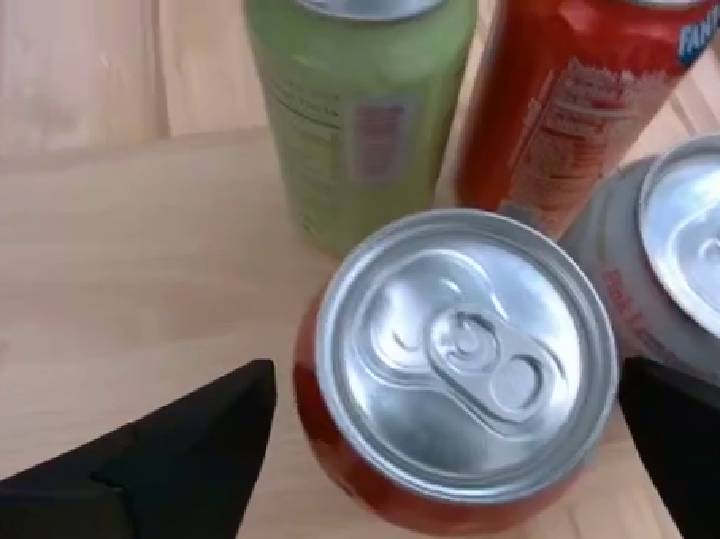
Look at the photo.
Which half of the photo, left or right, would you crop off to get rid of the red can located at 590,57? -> right
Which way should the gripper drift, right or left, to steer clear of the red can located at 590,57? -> left
